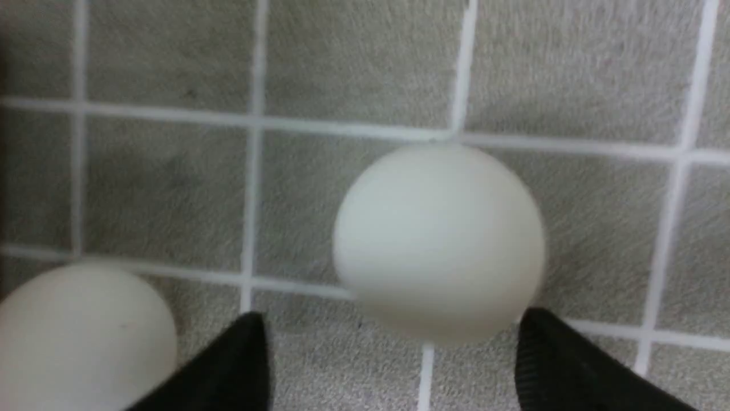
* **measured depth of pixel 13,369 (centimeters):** 11
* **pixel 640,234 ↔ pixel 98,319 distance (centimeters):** 12
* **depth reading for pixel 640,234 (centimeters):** 11
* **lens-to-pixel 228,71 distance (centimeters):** 12
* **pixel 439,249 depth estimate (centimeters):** 12
